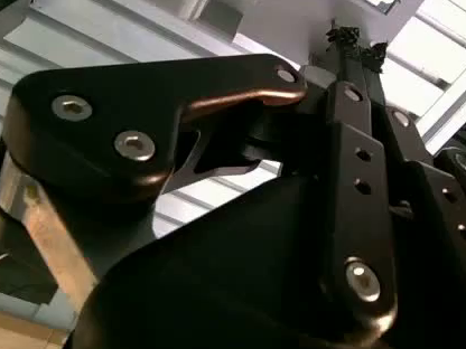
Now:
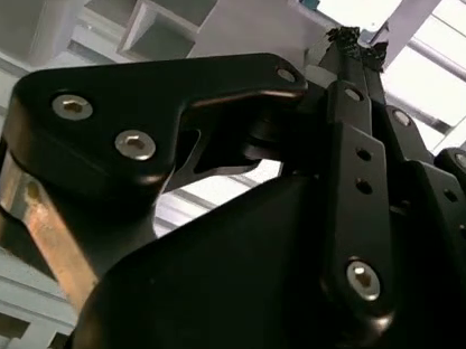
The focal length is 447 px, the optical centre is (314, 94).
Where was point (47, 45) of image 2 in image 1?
[192, 1]
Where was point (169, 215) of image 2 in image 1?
hidden
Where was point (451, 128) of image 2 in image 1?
[449, 84]
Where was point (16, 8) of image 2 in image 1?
out of view
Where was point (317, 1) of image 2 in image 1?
out of view
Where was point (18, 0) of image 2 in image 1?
out of view
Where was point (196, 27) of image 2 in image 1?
out of view
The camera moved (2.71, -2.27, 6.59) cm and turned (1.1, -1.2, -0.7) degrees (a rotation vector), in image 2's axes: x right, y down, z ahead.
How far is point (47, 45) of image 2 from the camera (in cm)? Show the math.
Match in image 1: (192, 1)
Lens distortion: small
Without the rotation = (192, 1) rotated by (-1.1, 1.2, 0.7) degrees = (204, 9)
Parallax in x = 204 - 47 = 157 px
Pixels from centre = 204 - 314 = -110 px
Depth = (focal length * move right - pixels from centre * move ahead) / parallax = (447 * 2.71 - (-110) * 6.59) / 157 = (1211.37 - (-724.9)) / 157 = 1936.27 / 157 = 12.3 cm
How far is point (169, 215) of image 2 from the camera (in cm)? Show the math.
Match in image 1: hidden, so can't triangulate
Estimated depth: about 36.1 cm
